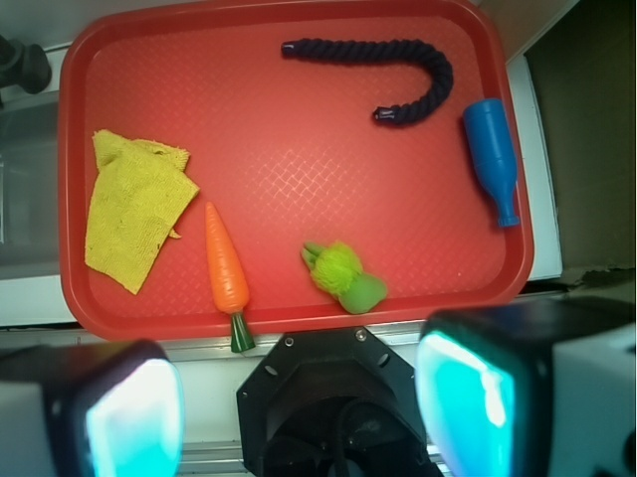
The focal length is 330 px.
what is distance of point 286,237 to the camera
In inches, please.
about 11.4 inches

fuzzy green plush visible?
yes

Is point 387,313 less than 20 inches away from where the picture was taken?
yes

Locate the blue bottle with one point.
493,160

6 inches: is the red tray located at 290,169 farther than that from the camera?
yes

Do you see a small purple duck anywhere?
no

